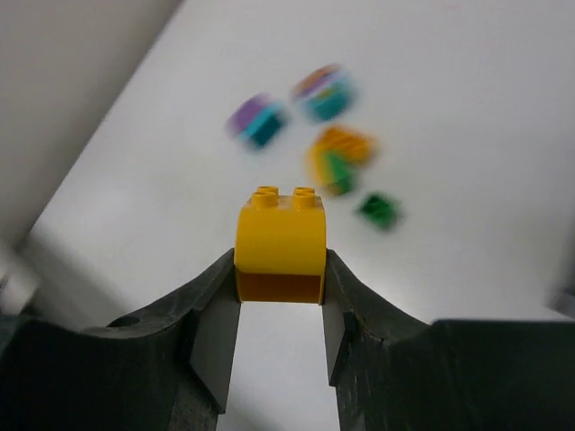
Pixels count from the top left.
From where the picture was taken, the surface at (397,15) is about 49 cm away.
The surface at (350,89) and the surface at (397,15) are 13 cm apart.
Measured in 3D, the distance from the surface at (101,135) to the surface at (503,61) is 67 cm.
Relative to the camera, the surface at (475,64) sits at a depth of 41 cm.
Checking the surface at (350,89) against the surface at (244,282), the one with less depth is the surface at (244,282).
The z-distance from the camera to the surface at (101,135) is 69 cm.
